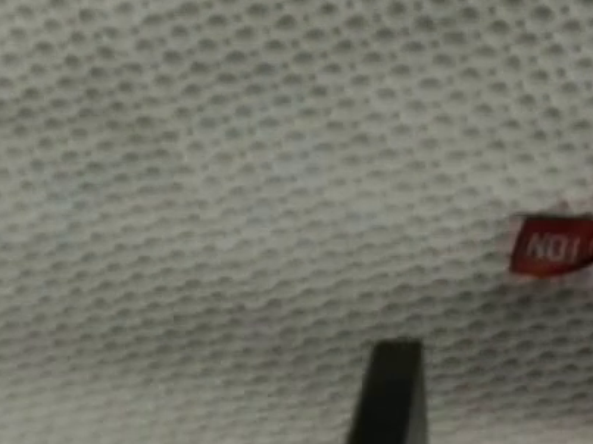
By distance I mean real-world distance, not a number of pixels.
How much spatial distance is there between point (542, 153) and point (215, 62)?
65mm

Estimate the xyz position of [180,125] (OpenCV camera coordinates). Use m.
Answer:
(-0.022, -0.019, 0.224)

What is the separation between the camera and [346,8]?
19.9 cm

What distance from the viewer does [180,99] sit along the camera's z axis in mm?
220

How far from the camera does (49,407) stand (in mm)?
279

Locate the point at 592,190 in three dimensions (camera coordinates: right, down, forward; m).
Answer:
(0.057, -0.006, 0.201)

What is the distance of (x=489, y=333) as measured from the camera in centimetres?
22.5

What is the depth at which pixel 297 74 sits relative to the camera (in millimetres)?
209

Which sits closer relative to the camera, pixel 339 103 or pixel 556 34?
pixel 556 34

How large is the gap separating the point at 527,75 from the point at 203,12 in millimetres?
61

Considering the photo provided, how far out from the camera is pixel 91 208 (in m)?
0.242

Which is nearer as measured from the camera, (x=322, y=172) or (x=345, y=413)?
(x=322, y=172)

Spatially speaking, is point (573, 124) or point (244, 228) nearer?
point (573, 124)

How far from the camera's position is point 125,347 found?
0.260 meters

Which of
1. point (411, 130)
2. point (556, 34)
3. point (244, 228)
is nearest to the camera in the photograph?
point (556, 34)

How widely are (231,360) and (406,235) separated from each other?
2.23 inches

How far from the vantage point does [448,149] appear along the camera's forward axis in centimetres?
20.7

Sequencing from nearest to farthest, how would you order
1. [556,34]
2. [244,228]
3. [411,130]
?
[556,34] → [411,130] → [244,228]

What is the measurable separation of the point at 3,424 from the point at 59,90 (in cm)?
10.0

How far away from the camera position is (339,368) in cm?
24.3

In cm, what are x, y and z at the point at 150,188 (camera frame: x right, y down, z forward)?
(-2.9, -0.7, 23.4)

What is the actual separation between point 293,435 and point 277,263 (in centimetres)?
4.8

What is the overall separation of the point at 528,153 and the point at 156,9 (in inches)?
2.93
